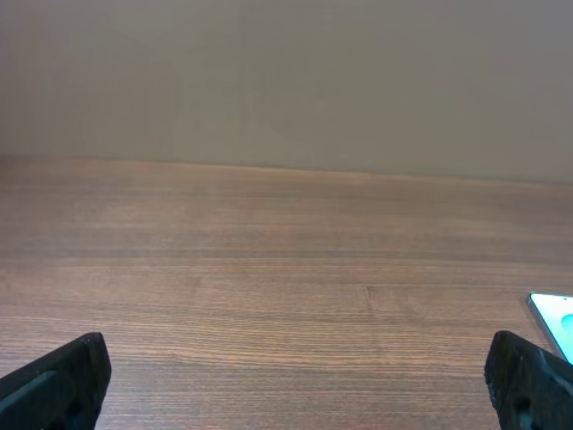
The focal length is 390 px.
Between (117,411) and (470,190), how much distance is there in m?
0.538

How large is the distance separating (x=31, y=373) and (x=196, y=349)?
25.3cm

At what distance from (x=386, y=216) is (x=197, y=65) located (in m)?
0.352

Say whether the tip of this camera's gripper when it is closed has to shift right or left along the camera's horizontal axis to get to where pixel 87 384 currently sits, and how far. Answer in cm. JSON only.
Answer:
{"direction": "left", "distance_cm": 4.7}

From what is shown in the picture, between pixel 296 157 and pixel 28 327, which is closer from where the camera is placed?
pixel 28 327

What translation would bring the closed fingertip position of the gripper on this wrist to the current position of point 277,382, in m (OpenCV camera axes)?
(-0.009, 0.091, 0.192)

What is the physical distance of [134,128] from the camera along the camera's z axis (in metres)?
0.630

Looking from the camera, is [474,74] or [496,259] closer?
[496,259]

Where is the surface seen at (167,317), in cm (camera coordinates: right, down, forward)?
(-10.4, 8.9, 34.2)

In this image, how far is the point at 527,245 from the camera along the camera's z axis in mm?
454

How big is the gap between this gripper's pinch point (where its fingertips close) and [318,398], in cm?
20.6

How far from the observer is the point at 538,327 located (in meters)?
0.338

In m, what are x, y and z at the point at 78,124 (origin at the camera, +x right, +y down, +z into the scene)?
(-0.334, -0.145, 0.631)

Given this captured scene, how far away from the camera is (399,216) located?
1.659 ft

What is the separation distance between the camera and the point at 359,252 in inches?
17.05

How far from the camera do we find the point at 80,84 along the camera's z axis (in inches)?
23.51

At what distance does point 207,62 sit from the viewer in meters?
0.574

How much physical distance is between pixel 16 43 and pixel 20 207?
0.837ft

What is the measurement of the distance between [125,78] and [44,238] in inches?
10.89

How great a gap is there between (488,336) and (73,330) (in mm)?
354

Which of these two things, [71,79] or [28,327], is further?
[71,79]

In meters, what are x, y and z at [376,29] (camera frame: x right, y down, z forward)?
(0.127, -0.262, 0.540)

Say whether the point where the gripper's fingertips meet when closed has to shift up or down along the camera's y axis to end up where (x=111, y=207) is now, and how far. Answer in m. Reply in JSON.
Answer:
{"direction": "up", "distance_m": 0.044}

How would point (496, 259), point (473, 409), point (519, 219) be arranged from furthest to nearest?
1. point (519, 219)
2. point (496, 259)
3. point (473, 409)

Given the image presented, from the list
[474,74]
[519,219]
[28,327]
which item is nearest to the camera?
[28,327]

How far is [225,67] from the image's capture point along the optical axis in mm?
576

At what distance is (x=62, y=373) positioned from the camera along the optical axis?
0.257 feet
